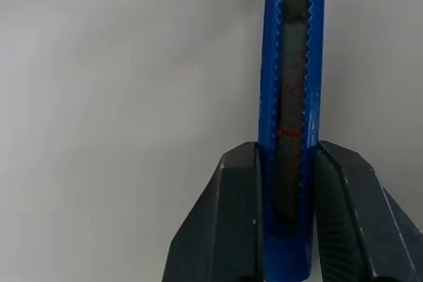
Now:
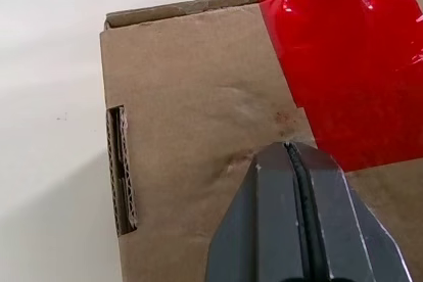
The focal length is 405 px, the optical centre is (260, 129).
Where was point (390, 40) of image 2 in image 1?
out of view
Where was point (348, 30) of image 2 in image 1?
out of view
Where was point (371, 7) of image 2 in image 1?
out of view
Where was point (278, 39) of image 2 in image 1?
out of view
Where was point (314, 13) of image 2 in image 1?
out of view
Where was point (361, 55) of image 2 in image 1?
out of view
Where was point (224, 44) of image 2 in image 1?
out of view
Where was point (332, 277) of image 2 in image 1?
on the gripper
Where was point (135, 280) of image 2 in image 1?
out of view
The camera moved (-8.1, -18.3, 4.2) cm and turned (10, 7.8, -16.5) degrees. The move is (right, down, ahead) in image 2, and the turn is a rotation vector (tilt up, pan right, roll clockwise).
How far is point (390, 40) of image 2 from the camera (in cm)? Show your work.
Same point in image 1: out of view, so can't triangulate
Depth ≈ 12.5 cm
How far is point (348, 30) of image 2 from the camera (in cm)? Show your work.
Same point in image 1: out of view, so can't triangulate
Depth ≈ 12.6 cm
